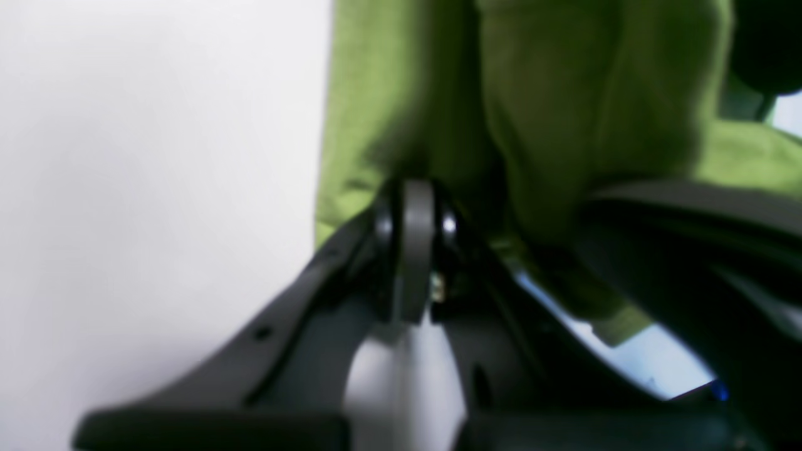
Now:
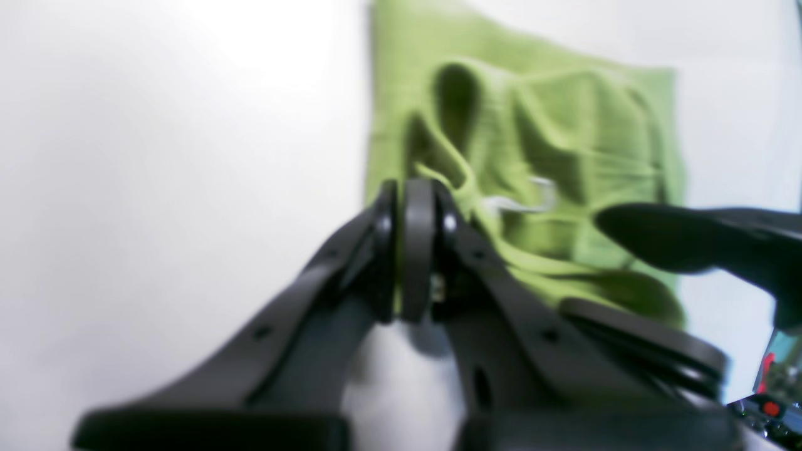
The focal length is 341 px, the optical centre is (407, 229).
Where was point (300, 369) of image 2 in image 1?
on the gripper
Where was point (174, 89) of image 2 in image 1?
out of view
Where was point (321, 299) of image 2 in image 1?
on the gripper
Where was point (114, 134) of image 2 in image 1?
out of view
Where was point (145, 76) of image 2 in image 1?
out of view
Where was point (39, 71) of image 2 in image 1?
out of view
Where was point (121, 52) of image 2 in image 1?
out of view
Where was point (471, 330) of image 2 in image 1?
on the gripper
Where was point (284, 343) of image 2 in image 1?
on the gripper
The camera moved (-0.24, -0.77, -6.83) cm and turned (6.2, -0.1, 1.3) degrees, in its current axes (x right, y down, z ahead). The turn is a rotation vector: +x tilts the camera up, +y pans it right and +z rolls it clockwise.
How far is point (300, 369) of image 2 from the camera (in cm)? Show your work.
Same point in image 1: it moves with the camera, so can't triangulate
Estimated depth: about 6.2 cm
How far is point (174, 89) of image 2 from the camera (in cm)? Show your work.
Same point in image 1: out of view, so can't triangulate
Estimated depth: about 12.0 cm
